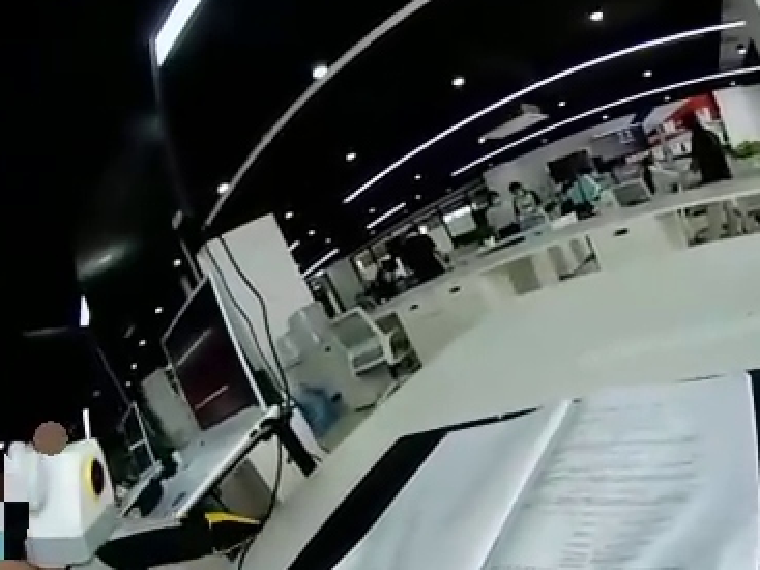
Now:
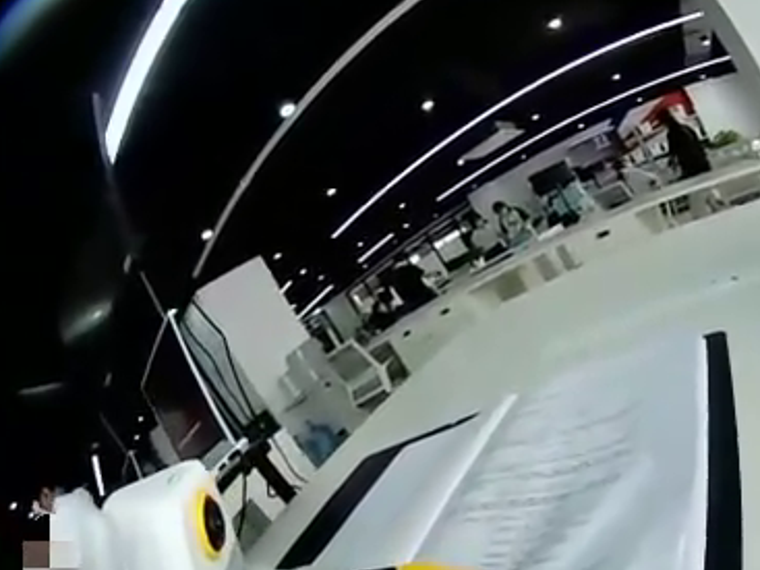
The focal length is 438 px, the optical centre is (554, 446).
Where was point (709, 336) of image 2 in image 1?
[752, 372]
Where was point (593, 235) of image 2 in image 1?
[611, 232]
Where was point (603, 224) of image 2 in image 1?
[621, 223]
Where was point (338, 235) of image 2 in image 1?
[351, 200]
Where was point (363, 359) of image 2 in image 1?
[367, 328]
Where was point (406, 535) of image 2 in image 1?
[481, 521]
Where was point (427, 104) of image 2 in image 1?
[458, 80]
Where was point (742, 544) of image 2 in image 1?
out of view
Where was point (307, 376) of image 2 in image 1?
[308, 338]
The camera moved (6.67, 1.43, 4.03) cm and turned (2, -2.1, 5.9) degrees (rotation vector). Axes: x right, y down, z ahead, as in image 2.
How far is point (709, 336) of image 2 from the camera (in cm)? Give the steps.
Same point in image 1: (752, 372)
Lens distortion: too large to triangulate
Estimated depth ≈ 34.3 cm
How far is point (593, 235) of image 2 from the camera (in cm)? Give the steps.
Same point in image 1: (611, 232)
Lens distortion: too large to triangulate
Estimated depth ≈ 222.3 cm
